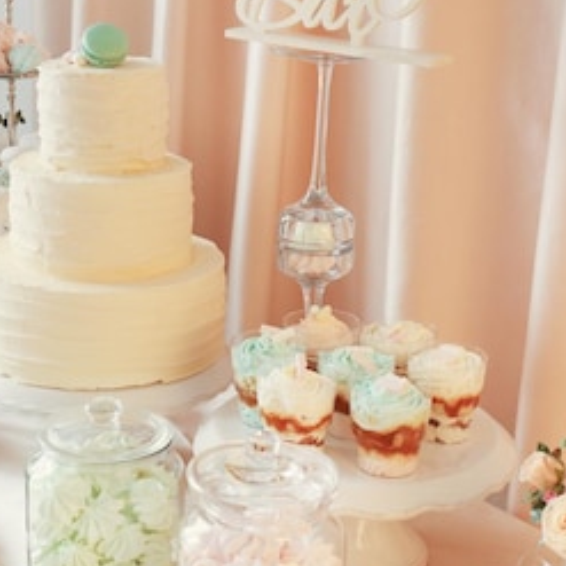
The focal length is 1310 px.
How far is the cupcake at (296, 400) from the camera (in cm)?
113.0
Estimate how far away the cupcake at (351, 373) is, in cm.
118.8
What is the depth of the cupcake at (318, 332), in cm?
127.0
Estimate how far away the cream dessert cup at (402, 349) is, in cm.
123.1
